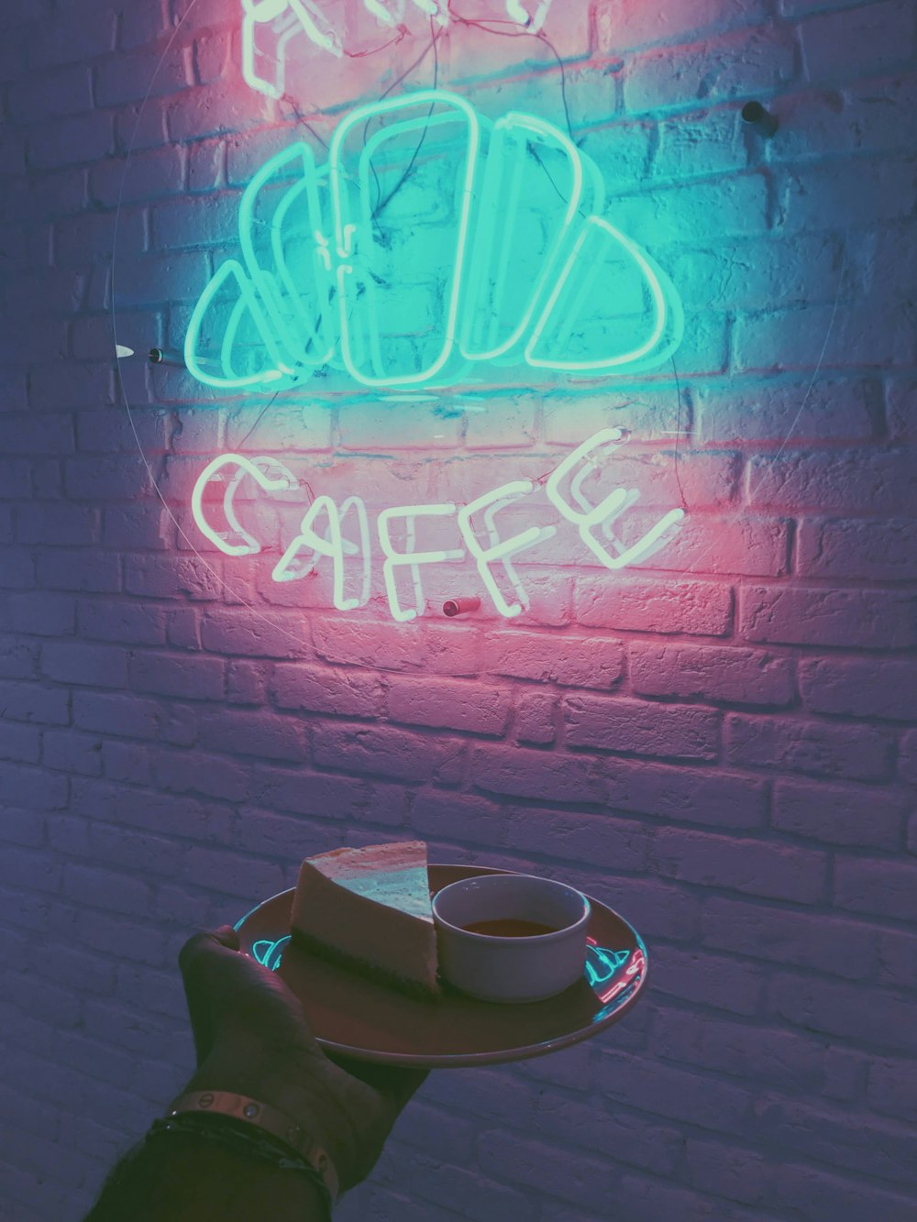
**Give the true size of the round plate located at (449, 1016) along its longest axis. Use meters. Answer in a sentence.**
Physically, the round plate located at (449, 1016) is about 0.182 meters in length.

**Jaw opening for the white ceramic cup located at (512, 953), in meters? Answer in a sentence.**
The physical width of the white ceramic cup located at (512, 953) comes out to 0.069 meters.

**Where along the depth axis is the beaded bracelet located at (252, 1136), counting from the camera, in meters? Answer in a sentence.**
Relative to the camera, the beaded bracelet located at (252, 1136) sits at a depth of 0.587 meters.

**Measure longest side of the beaded bracelet located at (252, 1136). Use meters. Answer in a sentence.**
End to end, the beaded bracelet located at (252, 1136) spans about 0.079 meters.

